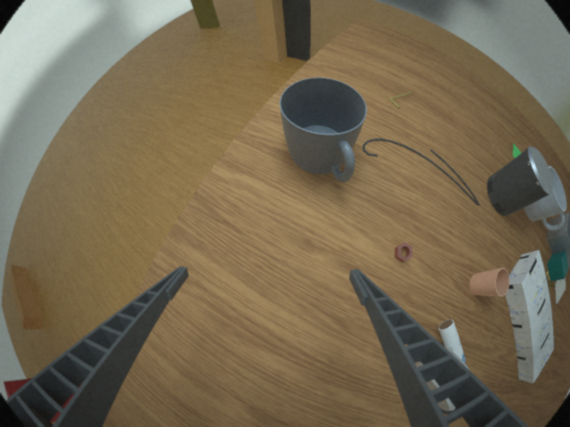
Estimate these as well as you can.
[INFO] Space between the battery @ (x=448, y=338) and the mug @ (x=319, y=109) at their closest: 21.1 centimeters
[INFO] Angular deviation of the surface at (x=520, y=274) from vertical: 1°
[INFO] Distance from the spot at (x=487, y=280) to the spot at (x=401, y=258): 12.8 centimeters
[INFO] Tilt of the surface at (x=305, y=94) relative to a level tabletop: 89°
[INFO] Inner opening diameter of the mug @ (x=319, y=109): 8.5 centimeters
